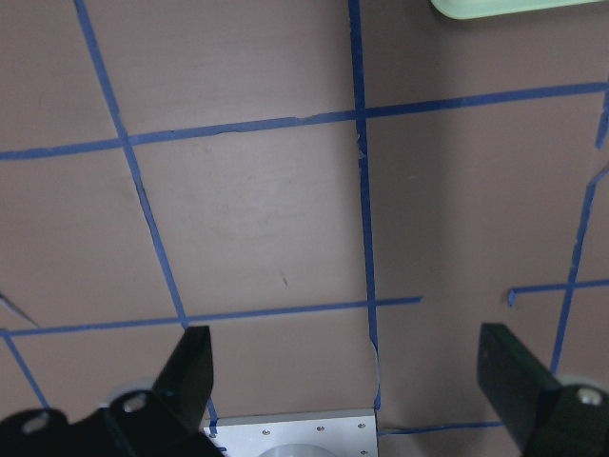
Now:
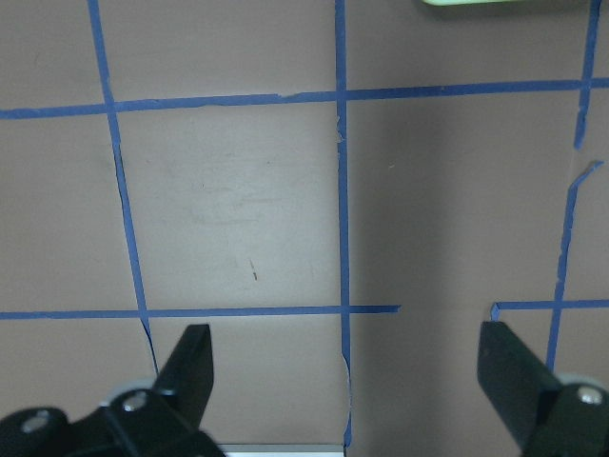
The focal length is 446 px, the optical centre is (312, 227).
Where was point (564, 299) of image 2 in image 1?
[577, 281]
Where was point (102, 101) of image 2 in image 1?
[115, 136]
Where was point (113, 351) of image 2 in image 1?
[159, 351]
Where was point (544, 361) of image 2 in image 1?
[554, 332]
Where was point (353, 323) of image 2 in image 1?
[379, 314]
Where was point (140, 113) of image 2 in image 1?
[156, 145]
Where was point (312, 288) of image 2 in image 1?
[339, 288]
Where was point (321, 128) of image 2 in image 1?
[341, 146]
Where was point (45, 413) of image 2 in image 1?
on the gripper
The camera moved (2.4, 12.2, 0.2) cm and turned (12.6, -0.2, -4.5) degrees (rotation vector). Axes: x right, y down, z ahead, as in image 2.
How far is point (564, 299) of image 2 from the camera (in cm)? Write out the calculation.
Same point in image 1: (577, 281)
Lens distortion: small
Corrected for the turn = (577, 281) rotated by (-12.6, 0.2, 4.5) degrees = (585, 408)
Parallax in y = 408 - 299 = 109 px
Pixels from centre = 408 - 227 = 181 px
Depth = (focal length * move down - pixels from centre * move ahead) / parallax = (446 * 12.2 - 181 * 0.2) / 109 = (5441.2 - 36.2) / 109 = 5405 / 109 = 49.6 cm
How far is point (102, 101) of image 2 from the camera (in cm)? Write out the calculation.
Same point in image 1: (115, 136)
Lens distortion: small
Corrected for the turn = (115, 136) rotated by (-12.6, 0.2, 4.5) degrees = (125, 221)
Parallax in y = 221 - 101 = 120 px
Pixels from centre = 221 - 227 = -6 px
Depth = (focal length * move down - pixels from centre * move ahead) / parallax = (446 * 12.2 - (-6) * 0.2) / 120 = (5441.2 - (-1.2)) / 120 = 5442.4 / 120 = 45.4 cm
